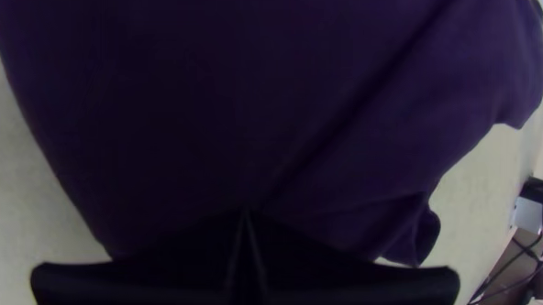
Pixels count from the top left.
Operator: Point 171,87 vs point 358,114: is the first one farther from the camera? Answer yes or no.
Robot: no
Operator: Report the depth value at point 52,297. I need it in cm. Just the number.
Robot: 4
Operator: Estimate how far from the lens point 105,128 is. I need it in cm. Just the number.
Robot: 9
